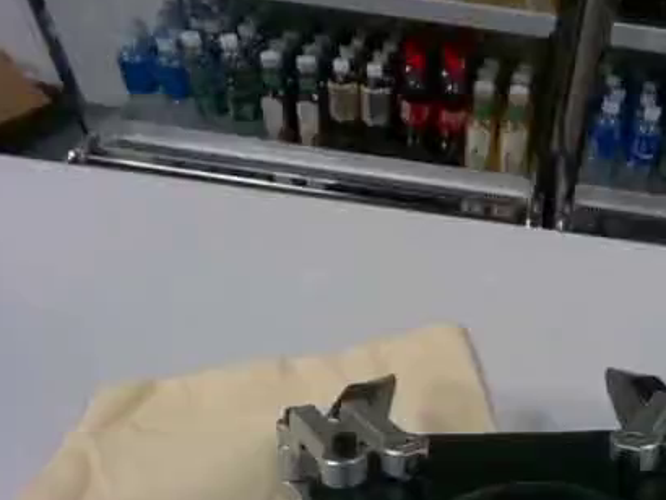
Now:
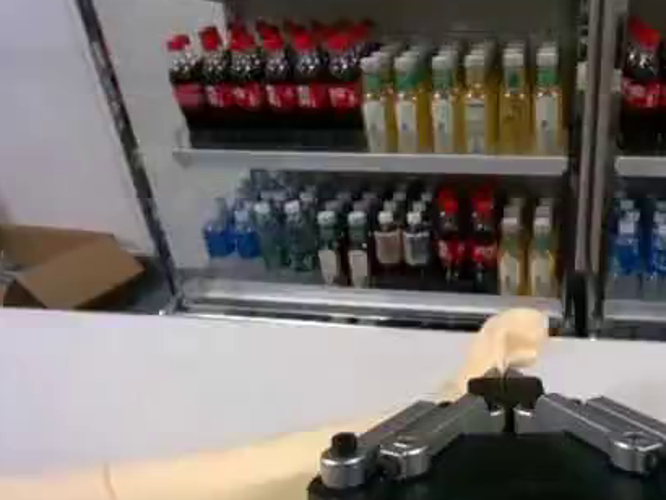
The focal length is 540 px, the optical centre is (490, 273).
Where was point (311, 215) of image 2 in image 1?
[252, 54]
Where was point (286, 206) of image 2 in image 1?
[221, 40]
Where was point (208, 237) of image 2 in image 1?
[125, 68]
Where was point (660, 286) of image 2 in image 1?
[635, 174]
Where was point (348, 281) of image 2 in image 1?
[295, 137]
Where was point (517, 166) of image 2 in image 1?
[498, 20]
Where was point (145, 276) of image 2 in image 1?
[51, 109]
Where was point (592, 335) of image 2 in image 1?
[559, 221]
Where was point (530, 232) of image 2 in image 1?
[504, 101]
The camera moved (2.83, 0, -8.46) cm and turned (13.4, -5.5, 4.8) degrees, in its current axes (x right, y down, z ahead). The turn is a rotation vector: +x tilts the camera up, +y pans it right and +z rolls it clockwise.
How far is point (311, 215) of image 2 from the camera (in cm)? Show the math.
In image 1: (252, 54)
Lens distortion: small
With the camera's turn undone = (252, 54) rotated by (-13.4, 5.5, -4.8) degrees = (313, 212)
Disparity in y = 212 - 215 = -3 px, too small to triangulate
Depth ≈ 127.6 cm
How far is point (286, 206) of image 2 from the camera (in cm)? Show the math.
In image 1: (221, 40)
Lens distortion: small
With the camera's turn undone = (221, 40) rotated by (-13.4, 5.5, -4.8) degrees = (286, 203)
Disparity in y = 203 - 206 = -3 px, too small to triangulate
Depth ≈ 125.3 cm
